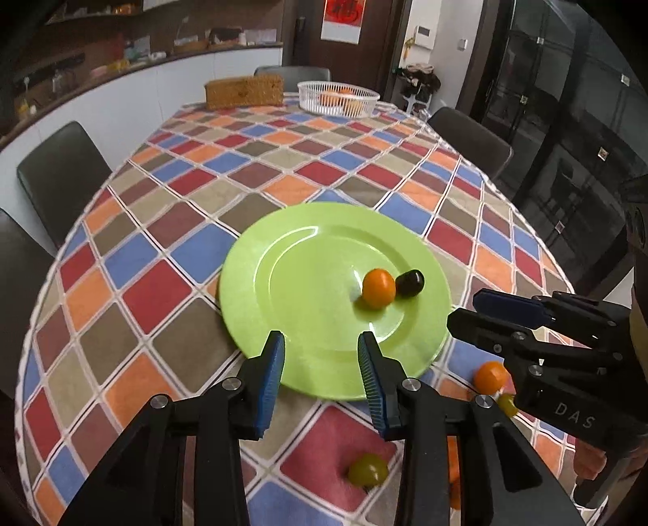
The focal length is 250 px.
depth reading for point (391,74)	60.7 in
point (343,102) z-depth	23.0 in
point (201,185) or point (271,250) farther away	point (201,185)
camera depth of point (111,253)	9.3 in
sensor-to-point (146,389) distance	6.1 in
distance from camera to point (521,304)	4.8 in
